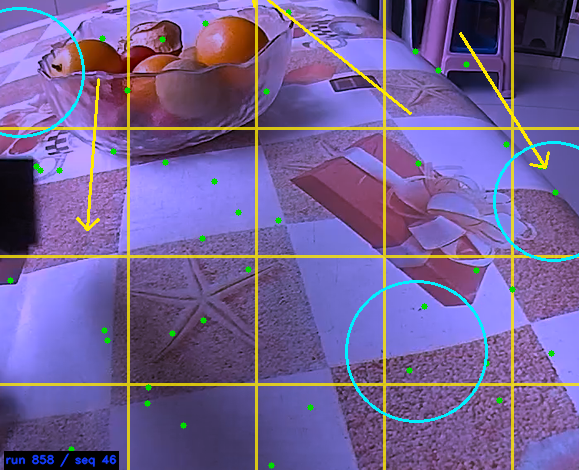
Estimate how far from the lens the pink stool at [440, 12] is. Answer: 1492 millimeters
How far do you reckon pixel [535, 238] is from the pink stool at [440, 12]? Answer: 1557 millimeters
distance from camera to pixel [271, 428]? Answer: 123 millimeters
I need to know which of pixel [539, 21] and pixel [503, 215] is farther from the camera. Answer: Pixel [539, 21]
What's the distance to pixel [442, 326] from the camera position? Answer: 146 millimeters
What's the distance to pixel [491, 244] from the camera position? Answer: 171 millimeters
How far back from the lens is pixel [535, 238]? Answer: 173 millimeters
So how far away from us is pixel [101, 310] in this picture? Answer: 158 millimeters
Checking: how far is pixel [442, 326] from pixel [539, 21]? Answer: 2240 millimeters
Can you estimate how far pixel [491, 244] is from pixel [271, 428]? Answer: 102 millimeters
